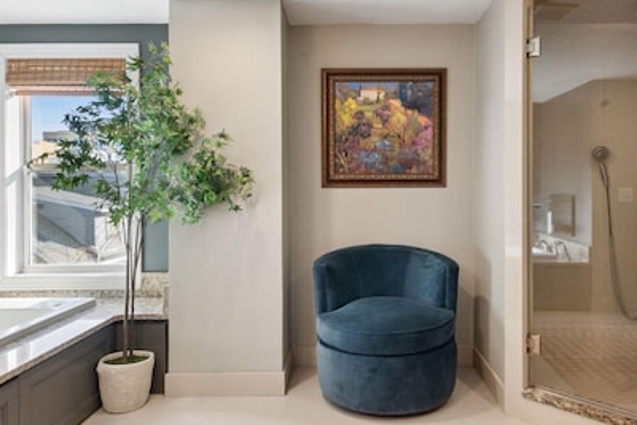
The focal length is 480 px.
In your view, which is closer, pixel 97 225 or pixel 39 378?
pixel 39 378

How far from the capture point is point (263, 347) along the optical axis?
9.35ft

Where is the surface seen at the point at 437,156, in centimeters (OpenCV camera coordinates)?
(81, -38, 322)

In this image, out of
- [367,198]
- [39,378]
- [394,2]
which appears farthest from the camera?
[367,198]

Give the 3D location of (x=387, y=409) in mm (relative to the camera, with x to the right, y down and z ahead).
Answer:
(361, 1010, 2479)

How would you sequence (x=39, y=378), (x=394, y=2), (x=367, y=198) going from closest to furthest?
(x=39, y=378), (x=394, y=2), (x=367, y=198)

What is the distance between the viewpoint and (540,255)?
2.52 meters

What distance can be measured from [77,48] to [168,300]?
1793mm

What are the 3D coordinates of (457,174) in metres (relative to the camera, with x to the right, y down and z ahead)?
(0.96, -0.26, 3.22)

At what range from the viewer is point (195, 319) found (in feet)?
9.39

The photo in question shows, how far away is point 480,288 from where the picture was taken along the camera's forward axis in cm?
310

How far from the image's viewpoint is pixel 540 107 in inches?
97.8

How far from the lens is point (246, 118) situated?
9.17 feet

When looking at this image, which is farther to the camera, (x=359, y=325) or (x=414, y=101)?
(x=414, y=101)

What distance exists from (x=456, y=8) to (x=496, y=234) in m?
1.39

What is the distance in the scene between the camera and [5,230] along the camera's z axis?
3.36 meters

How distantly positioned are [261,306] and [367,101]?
151 cm

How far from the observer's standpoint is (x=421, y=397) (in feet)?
8.18

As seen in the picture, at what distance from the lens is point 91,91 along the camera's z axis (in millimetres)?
3342

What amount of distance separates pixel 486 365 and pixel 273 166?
1762 millimetres

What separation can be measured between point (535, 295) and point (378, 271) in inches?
37.8

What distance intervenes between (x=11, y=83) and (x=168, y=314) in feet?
6.22

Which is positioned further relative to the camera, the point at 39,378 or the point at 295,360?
the point at 295,360
